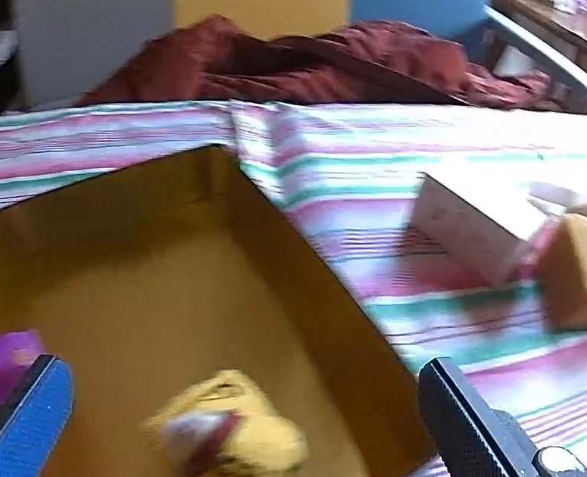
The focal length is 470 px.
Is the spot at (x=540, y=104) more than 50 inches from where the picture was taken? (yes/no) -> no
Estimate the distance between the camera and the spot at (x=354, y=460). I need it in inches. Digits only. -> 9.3
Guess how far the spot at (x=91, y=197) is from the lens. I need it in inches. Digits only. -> 13.1
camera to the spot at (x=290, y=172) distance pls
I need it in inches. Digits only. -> 17.2
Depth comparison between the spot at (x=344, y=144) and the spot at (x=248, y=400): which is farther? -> spot at (x=344, y=144)
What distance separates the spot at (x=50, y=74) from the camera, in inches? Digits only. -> 35.9
